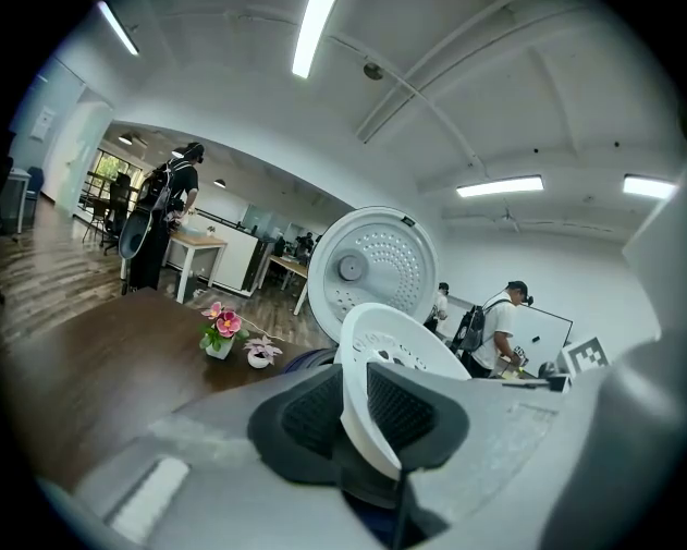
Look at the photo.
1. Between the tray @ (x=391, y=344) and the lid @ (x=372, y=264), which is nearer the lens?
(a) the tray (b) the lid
a
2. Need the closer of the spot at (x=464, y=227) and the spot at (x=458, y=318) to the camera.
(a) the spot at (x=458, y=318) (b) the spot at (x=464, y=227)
a
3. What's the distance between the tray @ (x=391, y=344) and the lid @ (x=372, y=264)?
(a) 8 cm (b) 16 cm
b
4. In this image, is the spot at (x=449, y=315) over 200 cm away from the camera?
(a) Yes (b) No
a
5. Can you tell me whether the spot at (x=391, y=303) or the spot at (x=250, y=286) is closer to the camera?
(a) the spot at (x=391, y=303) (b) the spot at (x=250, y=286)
a
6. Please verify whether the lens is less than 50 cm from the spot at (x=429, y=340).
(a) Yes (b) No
a
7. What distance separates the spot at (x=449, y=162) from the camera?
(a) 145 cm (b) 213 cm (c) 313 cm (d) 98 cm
b
